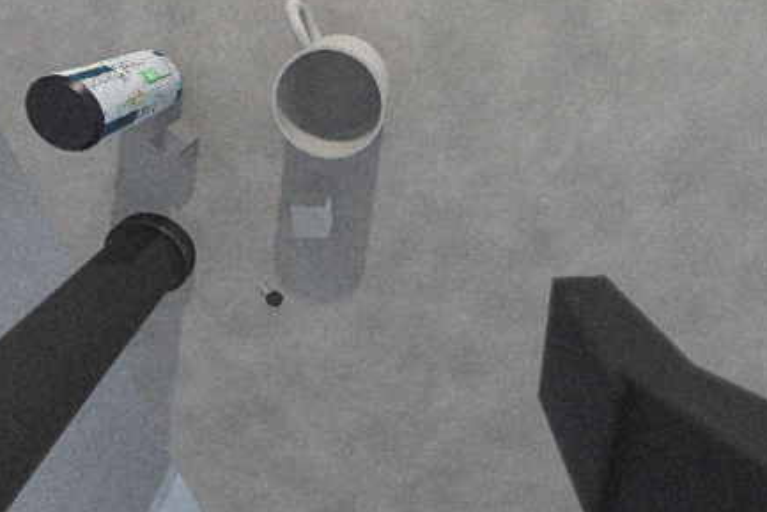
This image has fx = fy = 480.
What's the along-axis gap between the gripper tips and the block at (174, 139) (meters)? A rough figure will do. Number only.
0.36
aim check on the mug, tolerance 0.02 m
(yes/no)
no
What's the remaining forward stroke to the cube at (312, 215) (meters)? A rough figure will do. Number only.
0.35
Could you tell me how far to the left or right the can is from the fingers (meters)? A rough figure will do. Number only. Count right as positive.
-0.16
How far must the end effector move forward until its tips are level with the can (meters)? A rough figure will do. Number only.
0.26
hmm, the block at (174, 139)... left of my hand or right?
left
